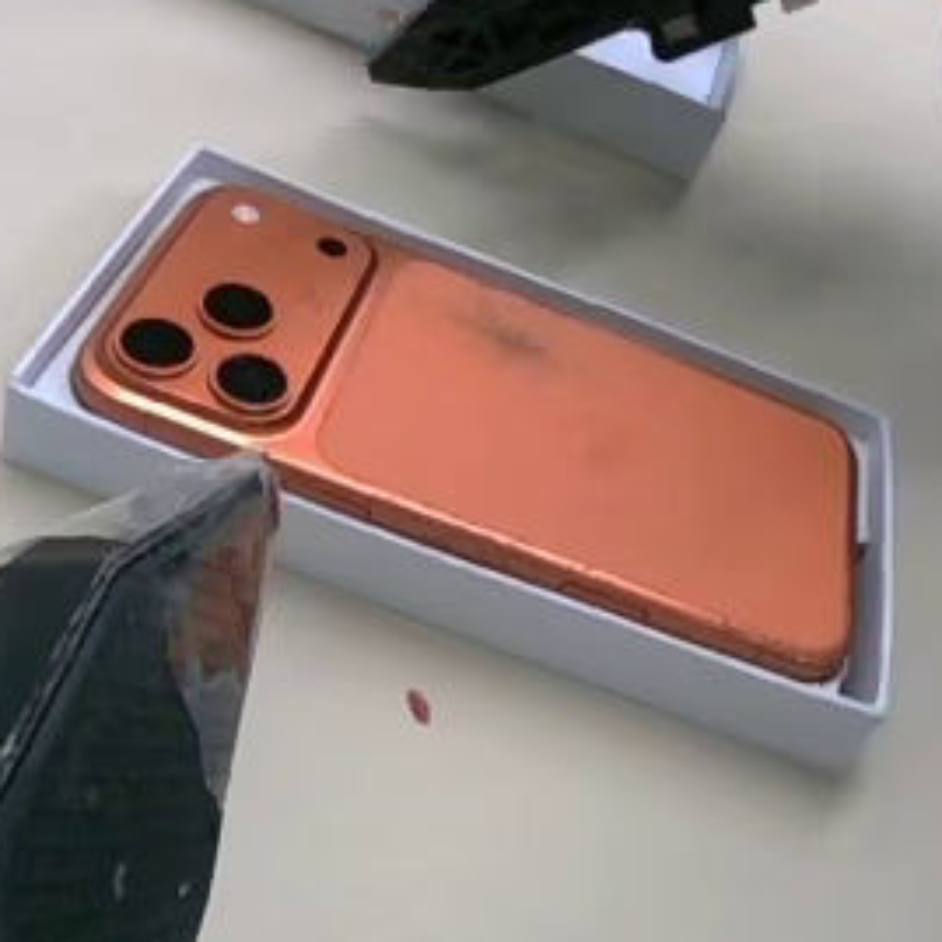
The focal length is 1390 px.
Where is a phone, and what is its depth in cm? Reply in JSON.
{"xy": [421, 400], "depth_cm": 27.2}
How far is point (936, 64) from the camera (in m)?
0.49
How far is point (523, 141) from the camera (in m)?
0.37
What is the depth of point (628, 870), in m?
0.23
